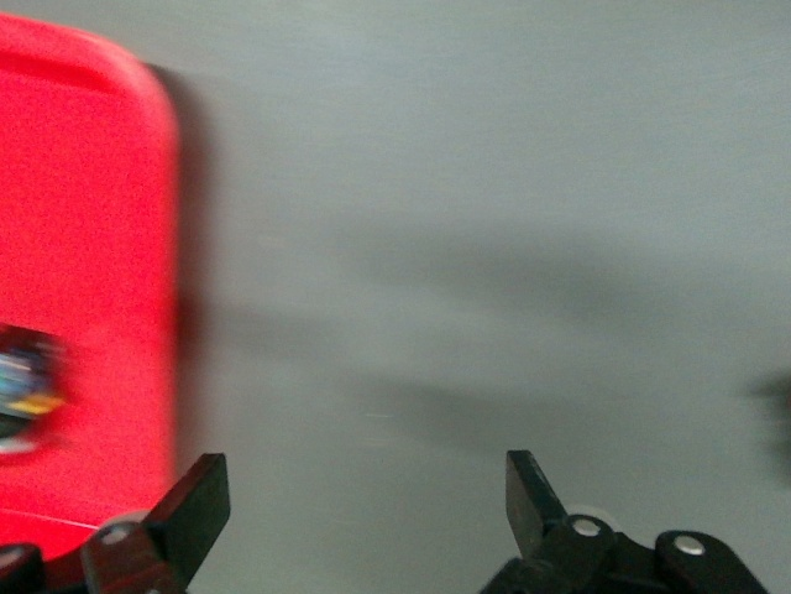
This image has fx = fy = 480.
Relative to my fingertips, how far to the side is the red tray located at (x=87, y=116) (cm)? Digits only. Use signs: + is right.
-14.3
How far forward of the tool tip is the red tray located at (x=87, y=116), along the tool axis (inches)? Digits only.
3.2
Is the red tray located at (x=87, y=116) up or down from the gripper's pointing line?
up
